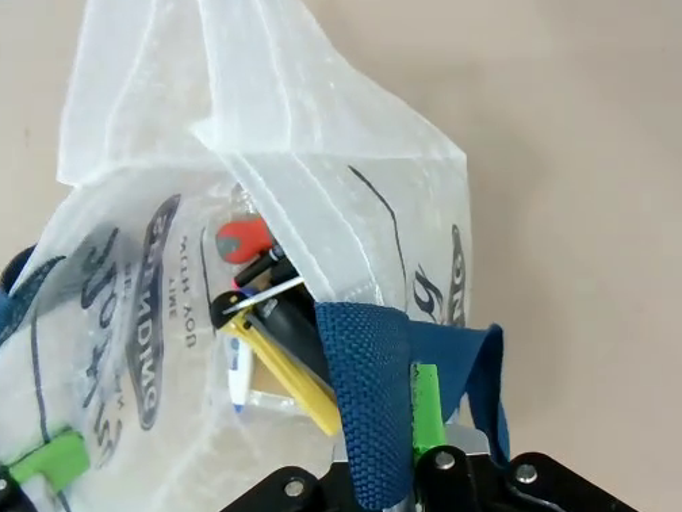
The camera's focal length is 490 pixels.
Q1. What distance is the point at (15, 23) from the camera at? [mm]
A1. 359

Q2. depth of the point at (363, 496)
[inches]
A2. 3.6

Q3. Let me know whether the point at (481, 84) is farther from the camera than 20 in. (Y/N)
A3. N

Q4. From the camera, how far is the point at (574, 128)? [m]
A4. 0.310

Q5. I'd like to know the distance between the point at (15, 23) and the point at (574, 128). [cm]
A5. 49.3

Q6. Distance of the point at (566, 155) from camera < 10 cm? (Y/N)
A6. N

